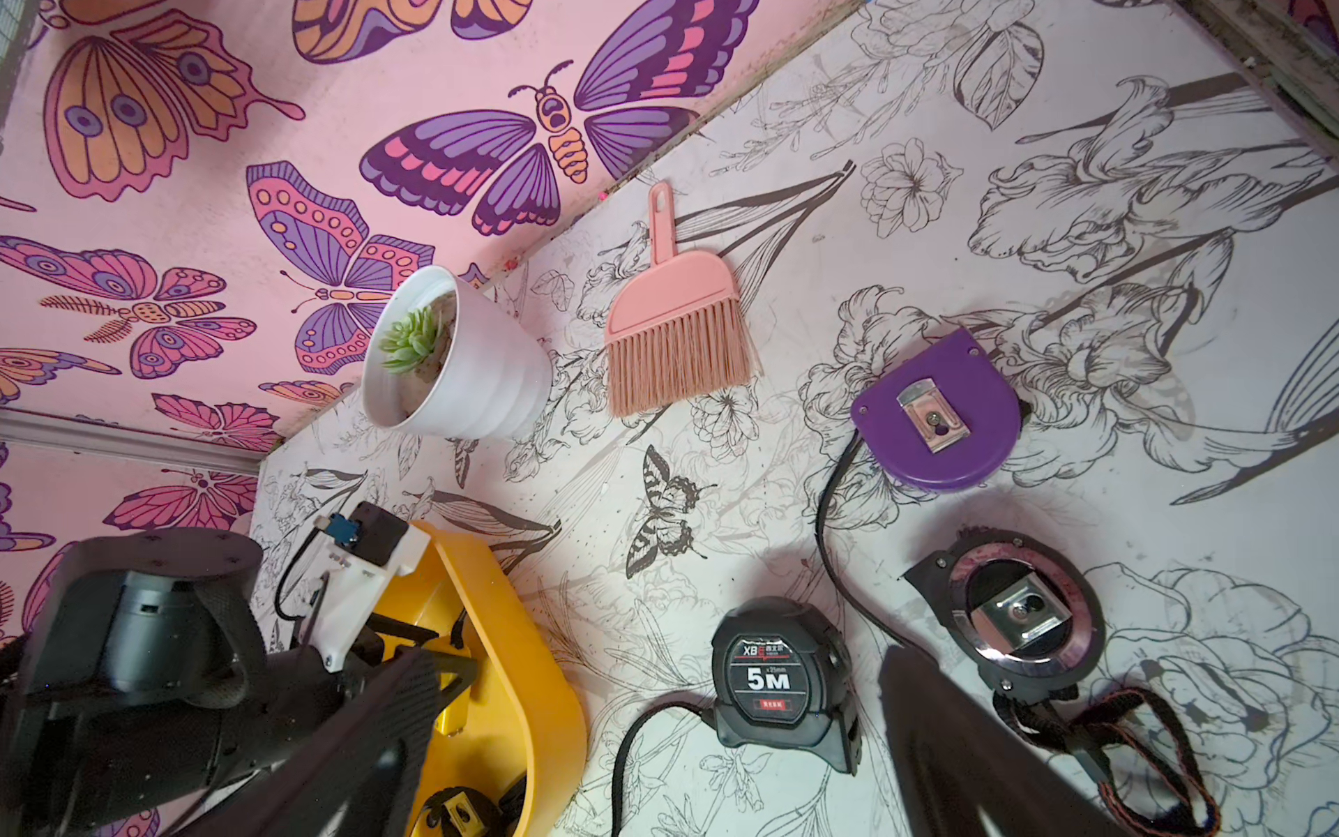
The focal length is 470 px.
1. Grasp planning: width of the round black tape measure at (778, 649)? Give it in centimetres. A rough figure will do.
around 7 cm
2. How far apart, point to point, are the round black tape measure at (778, 649) and the purple tape measure at (936, 420)? Give it in centimetres. A rough figure will do.
around 13 cm
3. Camera distance of the purple tape measure at (936, 420)? Give it in centimetres. A rough figure will do.
around 23 cm
4. Could you estimate how far the round black tape measure at (778, 649) is from the camera? Give it in centimetres. A rough figure will do.
around 23 cm
